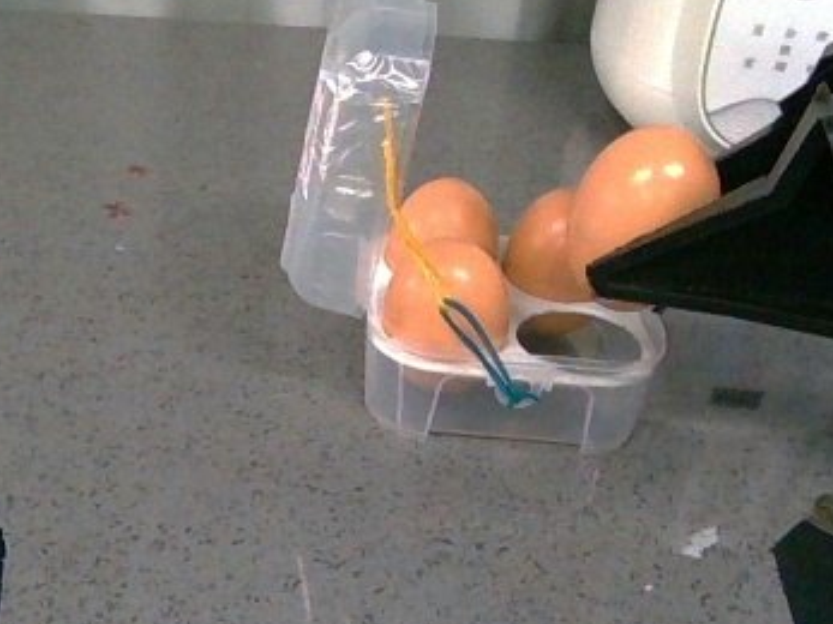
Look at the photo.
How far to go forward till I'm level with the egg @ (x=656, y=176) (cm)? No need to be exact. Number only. 19
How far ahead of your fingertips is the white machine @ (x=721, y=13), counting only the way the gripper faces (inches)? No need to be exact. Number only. 15
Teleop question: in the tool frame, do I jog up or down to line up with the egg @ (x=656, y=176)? down
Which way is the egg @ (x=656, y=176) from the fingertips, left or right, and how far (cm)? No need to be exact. right 9
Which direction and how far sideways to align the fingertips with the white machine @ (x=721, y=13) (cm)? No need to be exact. right 19
